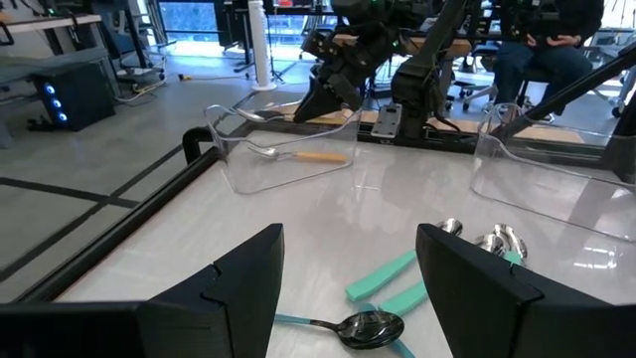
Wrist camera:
To center the spoon near <372, 328> on the gripper's axis, what sideways and vertical motion is required?
Answer: right: 0.037 meters, then down: 0.176 meters
Report the depth value at the spoon near <372, 328>.
Answer: 0.301 meters
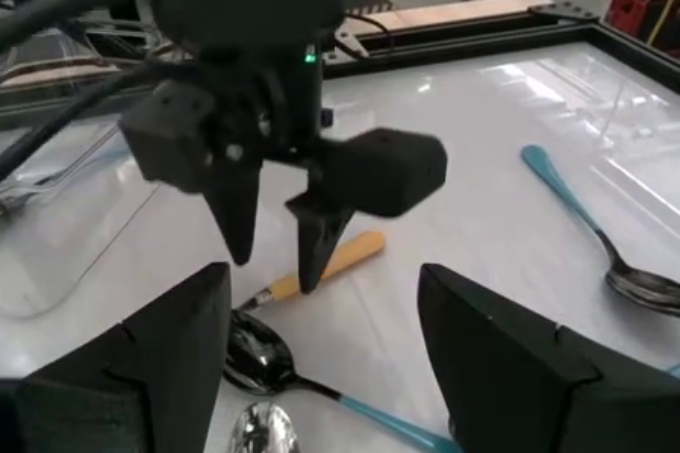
To center the blue-handled spoon near <653, 290> on the gripper's axis, what sideways and vertical motion is required?
Answer: right: 0.215 meters, then down: 0.098 meters
Report the depth value at the blue-handled spoon near <653, 290>.
Answer: 0.292 meters
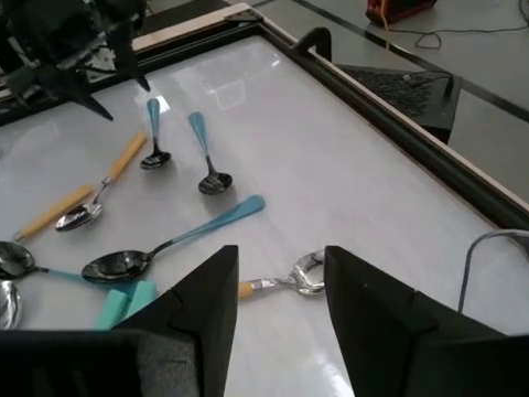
To center the blue-handled spoon near <119, 266> on the gripper's axis, what sideways and vertical motion is required?
Answer: left: 0.138 meters, then down: 0.129 meters
Report the depth value at the blue handle near <251, 204>.
Answer: 0.405 meters
